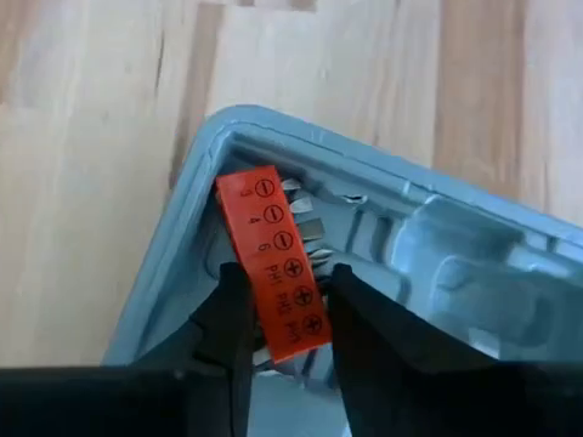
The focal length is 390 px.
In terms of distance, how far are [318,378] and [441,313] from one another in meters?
0.041

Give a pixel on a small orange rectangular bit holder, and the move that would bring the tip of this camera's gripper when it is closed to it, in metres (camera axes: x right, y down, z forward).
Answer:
[275,262], offset (-0.005, -0.008, -0.011)

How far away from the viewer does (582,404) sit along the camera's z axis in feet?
0.127

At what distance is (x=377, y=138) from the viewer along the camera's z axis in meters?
0.136

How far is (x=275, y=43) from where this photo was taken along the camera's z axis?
0.139 metres

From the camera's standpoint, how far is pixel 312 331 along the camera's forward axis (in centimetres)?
9.7

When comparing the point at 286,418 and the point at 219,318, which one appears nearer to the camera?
the point at 219,318

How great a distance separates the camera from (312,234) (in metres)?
0.108

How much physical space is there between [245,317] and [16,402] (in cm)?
4.5

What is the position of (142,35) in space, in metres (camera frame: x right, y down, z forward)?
(-0.053, -0.065, 0.136)

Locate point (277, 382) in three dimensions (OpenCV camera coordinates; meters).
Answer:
(-0.004, 0.049, 0.117)

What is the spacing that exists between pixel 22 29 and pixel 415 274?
0.520 feet

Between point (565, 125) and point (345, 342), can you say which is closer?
point (345, 342)

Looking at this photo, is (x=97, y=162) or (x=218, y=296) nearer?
(x=218, y=296)

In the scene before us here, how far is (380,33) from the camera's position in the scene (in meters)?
0.142

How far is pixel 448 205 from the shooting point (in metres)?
0.110

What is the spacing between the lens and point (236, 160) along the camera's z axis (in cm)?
11.5

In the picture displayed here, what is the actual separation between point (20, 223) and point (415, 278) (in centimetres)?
12.8
